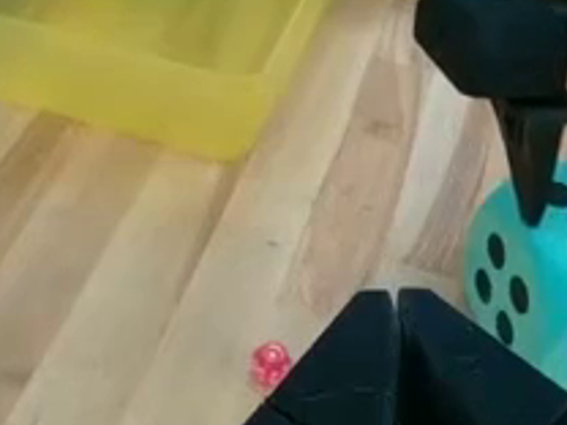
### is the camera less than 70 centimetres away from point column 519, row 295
Yes.

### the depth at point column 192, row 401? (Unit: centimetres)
Its depth is about 39.6 centimetres.

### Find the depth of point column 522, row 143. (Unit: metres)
It's roughly 0.343 metres from the lens.

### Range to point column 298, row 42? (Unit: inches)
That's 21.0 inches.

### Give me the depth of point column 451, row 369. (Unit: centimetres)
The camera is 8.2 centimetres from point column 451, row 369.

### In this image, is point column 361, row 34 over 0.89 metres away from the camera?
No.

